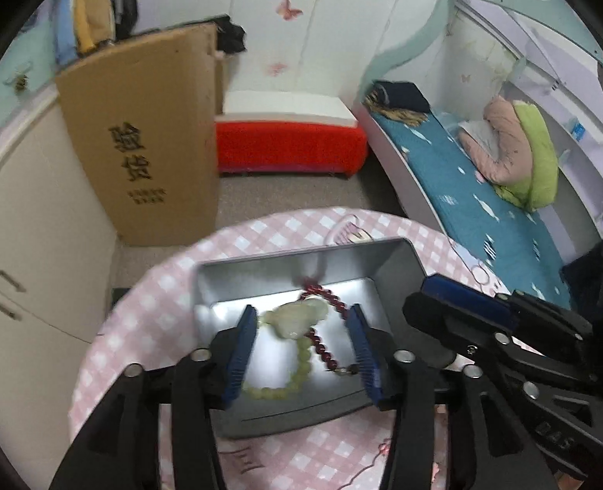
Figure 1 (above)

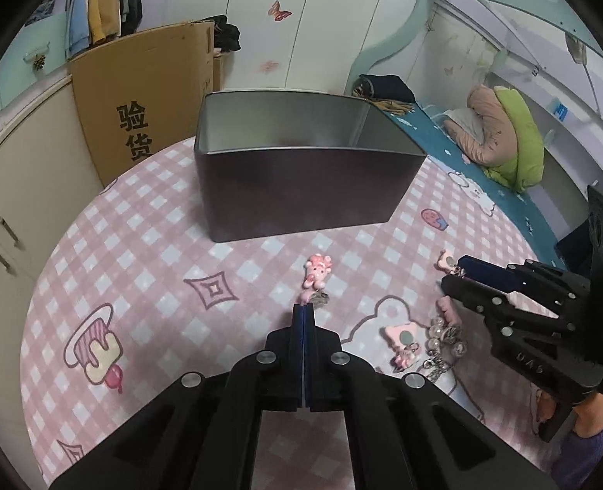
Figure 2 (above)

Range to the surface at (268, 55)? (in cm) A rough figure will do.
104 cm
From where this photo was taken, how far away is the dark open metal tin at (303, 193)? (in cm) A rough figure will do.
14 cm
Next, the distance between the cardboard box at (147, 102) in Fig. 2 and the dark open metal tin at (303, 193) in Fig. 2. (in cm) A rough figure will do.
73 cm
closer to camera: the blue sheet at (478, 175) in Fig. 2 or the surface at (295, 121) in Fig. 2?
the surface at (295, 121) in Fig. 2
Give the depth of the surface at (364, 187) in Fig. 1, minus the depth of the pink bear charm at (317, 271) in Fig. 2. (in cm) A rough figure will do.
124 cm
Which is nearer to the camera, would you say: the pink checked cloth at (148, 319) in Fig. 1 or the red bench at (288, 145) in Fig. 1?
the pink checked cloth
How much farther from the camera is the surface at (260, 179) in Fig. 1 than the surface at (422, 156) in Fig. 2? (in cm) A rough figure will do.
114 cm
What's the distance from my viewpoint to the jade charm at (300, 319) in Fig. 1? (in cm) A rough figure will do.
17 cm
